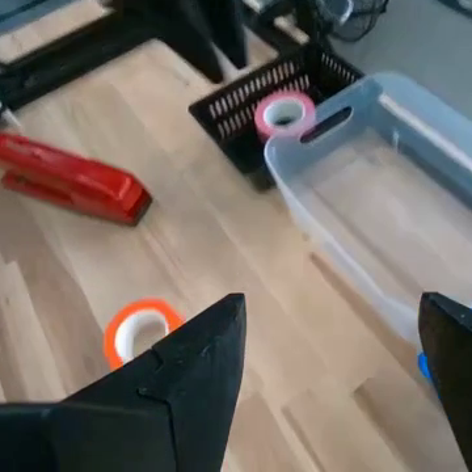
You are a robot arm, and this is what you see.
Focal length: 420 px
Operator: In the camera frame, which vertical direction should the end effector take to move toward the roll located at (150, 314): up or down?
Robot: down
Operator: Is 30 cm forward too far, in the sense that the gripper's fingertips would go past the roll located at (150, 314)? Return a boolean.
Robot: true
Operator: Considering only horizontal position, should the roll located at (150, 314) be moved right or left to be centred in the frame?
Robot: right
